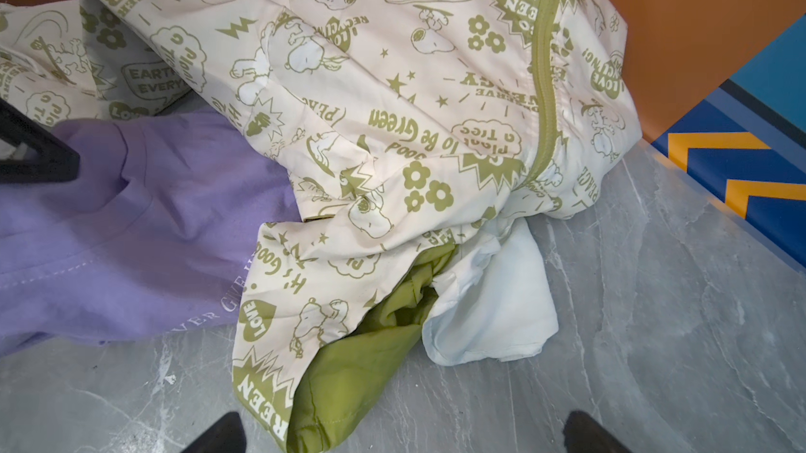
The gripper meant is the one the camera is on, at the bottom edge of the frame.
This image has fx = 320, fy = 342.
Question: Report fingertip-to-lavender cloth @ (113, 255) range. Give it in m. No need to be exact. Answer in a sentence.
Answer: It measures 0.22 m.

